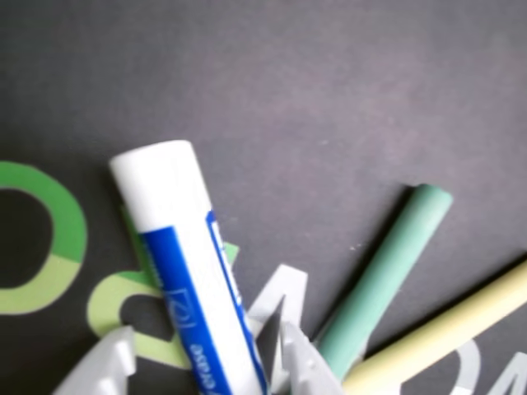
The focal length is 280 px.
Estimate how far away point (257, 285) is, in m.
0.084
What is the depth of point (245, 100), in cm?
7.9
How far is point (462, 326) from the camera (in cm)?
8.7
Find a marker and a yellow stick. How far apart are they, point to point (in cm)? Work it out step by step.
Marker: at (158, 176), depth ≈ 5.9 cm
Yellow stick: at (396, 364), depth ≈ 8.5 cm
Difference across the image ≈ 8.2 cm
Depth difference = 8.5 - 5.9 = 2.6 cm
Total distance = √(difference across the image² + depth difference²) = √(8.2² + 2.6²) = 8.6 cm
